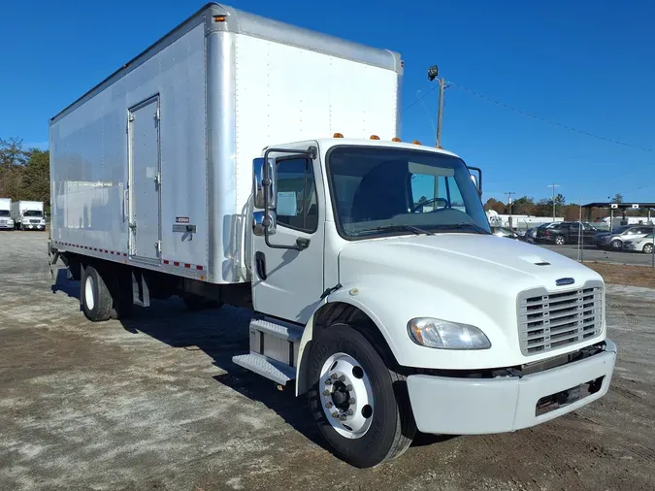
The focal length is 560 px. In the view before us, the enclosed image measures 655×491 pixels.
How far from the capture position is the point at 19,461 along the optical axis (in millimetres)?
4238

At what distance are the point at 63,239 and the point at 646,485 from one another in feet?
33.5

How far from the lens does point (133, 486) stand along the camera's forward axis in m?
3.84

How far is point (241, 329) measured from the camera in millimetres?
9055

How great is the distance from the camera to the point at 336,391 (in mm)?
4105

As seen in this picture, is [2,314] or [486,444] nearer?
[486,444]

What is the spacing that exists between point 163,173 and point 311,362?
3277 millimetres

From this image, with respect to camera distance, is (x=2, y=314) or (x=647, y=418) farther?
(x=2, y=314)

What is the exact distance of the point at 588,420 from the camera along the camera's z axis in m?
5.03

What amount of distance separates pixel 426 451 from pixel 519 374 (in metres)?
1.21

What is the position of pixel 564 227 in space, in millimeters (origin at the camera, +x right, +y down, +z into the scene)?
(16191, -1228, 38594)

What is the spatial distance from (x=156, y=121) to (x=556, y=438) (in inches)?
211

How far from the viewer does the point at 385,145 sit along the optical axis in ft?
16.5

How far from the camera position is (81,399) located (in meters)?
5.66

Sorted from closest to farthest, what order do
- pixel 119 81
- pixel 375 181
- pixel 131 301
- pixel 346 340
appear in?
pixel 346 340
pixel 375 181
pixel 119 81
pixel 131 301

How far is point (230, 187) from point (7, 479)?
2.97 meters

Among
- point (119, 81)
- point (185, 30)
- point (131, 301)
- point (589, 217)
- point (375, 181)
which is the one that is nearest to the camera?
point (375, 181)

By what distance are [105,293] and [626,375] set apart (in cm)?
780

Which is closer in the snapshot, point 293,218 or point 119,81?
point 293,218

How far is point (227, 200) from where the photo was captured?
5.46 m

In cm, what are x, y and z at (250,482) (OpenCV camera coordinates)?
(-52, 162, 385)

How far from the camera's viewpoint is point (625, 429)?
15.9 ft

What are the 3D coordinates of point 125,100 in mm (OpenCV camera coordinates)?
(-2688, -1932, 7516)
